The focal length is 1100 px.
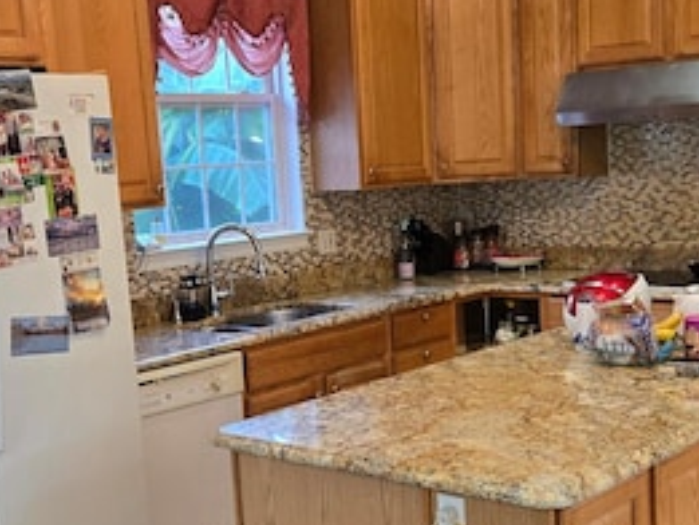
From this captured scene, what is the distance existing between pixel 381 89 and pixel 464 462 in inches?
116

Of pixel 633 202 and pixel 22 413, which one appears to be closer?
pixel 22 413

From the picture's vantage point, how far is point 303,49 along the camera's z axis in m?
4.80

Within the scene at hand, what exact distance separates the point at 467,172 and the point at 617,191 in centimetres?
71

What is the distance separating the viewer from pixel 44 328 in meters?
2.94

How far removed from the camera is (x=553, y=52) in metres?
4.90

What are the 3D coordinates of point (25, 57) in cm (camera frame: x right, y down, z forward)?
(-92, -58, 323)

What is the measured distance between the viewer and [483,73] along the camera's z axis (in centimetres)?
502

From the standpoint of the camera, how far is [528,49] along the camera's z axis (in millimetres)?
4986

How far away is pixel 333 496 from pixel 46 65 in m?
1.65

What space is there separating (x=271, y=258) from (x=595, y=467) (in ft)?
9.54

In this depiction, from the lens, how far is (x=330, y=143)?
4.87 meters

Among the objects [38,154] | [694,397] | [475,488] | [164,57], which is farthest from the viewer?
[164,57]

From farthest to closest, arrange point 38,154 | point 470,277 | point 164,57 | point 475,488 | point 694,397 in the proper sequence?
point 470,277
point 164,57
point 38,154
point 694,397
point 475,488

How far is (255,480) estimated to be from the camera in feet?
8.14

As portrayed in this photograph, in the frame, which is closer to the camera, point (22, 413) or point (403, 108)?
point (22, 413)

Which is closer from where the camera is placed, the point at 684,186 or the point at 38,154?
the point at 38,154

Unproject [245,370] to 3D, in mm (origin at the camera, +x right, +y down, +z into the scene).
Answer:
(-361, 382, 3843)

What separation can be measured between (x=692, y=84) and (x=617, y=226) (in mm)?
917

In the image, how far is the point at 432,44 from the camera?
16.4 ft

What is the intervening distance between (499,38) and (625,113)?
763 millimetres

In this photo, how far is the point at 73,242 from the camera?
3.01m

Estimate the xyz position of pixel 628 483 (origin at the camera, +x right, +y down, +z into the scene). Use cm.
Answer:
(56, 44, 215)
